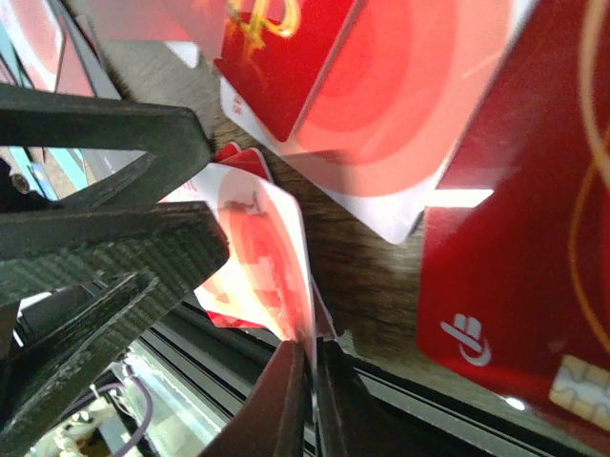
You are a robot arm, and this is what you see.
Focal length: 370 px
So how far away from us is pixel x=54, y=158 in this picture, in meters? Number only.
0.26
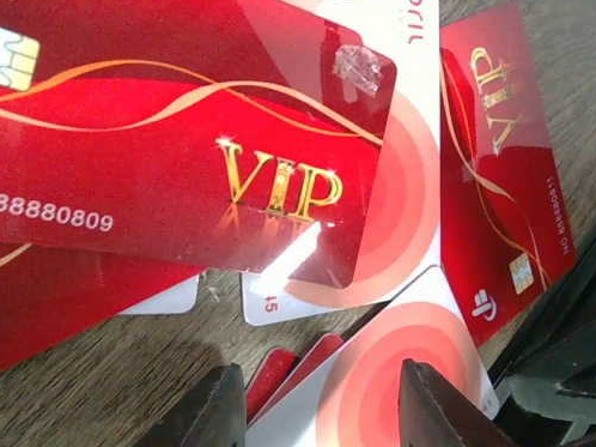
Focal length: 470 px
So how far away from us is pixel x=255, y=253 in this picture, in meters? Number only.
0.10
